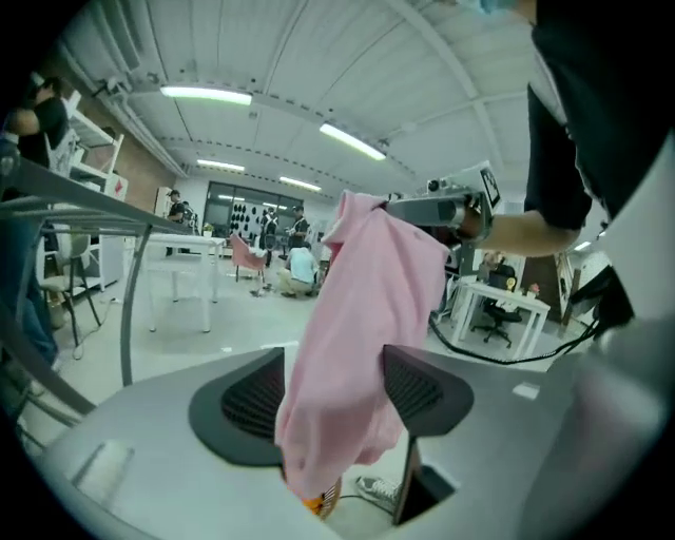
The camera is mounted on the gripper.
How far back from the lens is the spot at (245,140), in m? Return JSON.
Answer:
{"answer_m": 2.606}
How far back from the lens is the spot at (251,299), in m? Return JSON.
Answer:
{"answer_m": 2.050}
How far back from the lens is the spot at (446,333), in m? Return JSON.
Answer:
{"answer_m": 1.960}
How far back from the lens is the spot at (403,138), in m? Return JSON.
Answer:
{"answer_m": 2.107}
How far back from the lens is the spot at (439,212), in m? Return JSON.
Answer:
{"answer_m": 0.144}
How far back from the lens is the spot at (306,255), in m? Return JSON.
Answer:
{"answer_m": 2.399}
